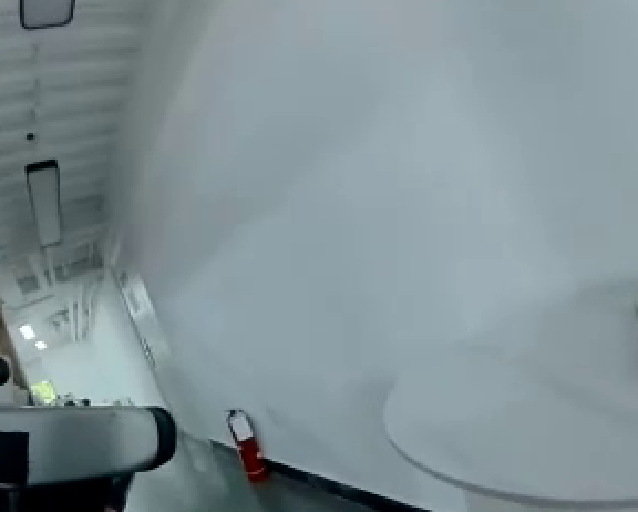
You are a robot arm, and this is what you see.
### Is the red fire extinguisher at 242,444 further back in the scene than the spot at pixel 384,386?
yes

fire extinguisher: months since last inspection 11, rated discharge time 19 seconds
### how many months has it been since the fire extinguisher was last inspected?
it has been 11 months since the last inspection.

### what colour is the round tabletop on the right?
the round tabletop is white.

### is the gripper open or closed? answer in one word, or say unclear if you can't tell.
unclear

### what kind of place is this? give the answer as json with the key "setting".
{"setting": "large indoor room with white walls"}

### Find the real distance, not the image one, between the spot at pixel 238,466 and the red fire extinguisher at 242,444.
50 cm

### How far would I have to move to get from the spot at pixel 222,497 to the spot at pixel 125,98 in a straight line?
258 cm

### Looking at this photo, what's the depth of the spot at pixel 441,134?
79 cm

